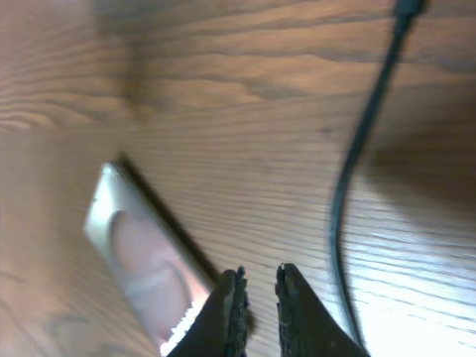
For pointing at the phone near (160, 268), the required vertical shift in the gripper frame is down.
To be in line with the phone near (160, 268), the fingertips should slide 6.1 centimetres left.
